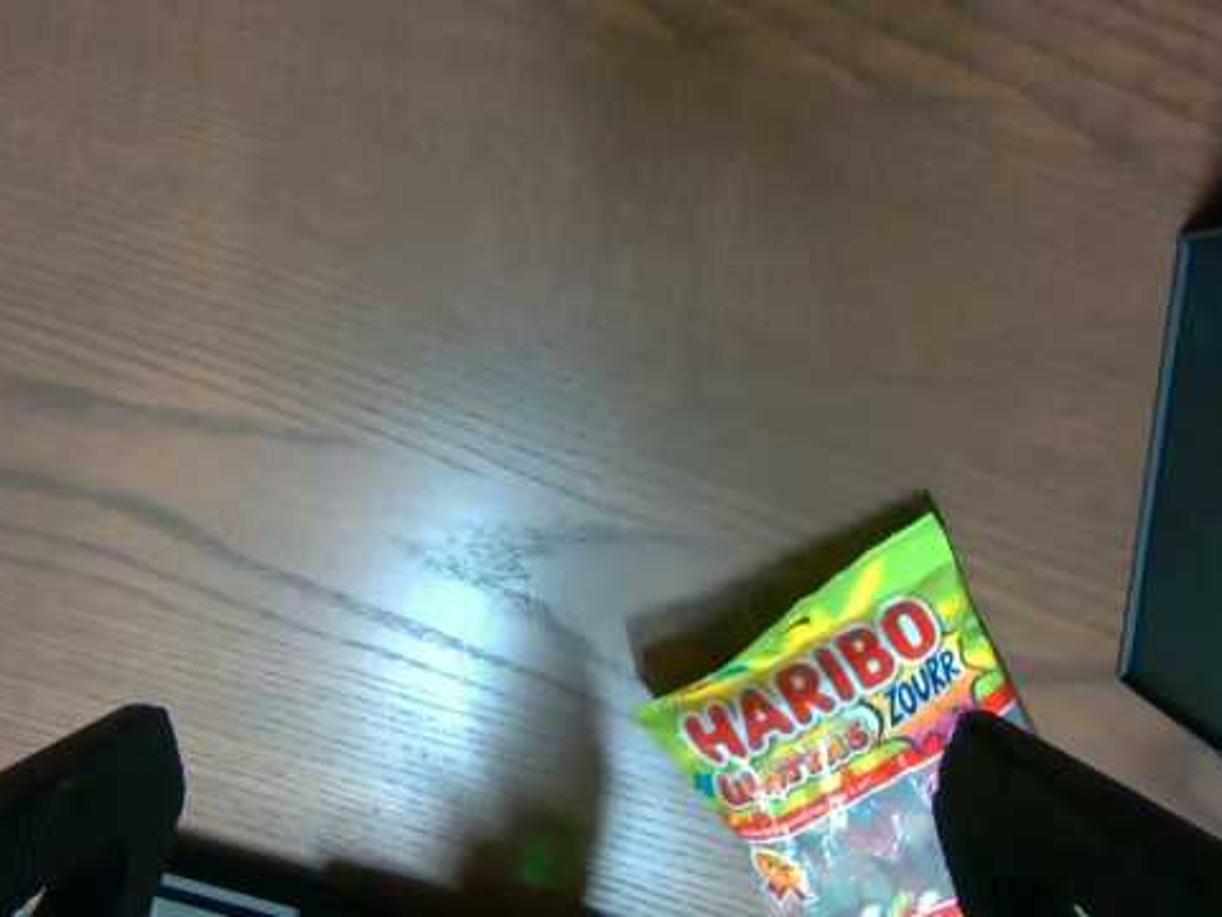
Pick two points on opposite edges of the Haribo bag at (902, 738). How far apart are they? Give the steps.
Actual size ≈ 12.3 cm
Opposite edges: (749, 843), (1001, 671)
Size in pixels = √((1001 - 749)² + (843 - 671)²) = 305 px
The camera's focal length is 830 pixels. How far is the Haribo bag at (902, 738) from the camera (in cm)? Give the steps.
Depth = focal length × actual size / size in pixels = 830 × 12.3 / 305 = 33.5 cm
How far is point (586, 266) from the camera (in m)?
0.322
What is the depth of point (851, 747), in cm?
32.5
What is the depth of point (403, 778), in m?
0.370
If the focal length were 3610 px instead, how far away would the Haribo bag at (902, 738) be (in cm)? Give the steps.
Depth = focal length × actual size / size in pixels = 3610 × 12.3 / 305 = 145.6 cm
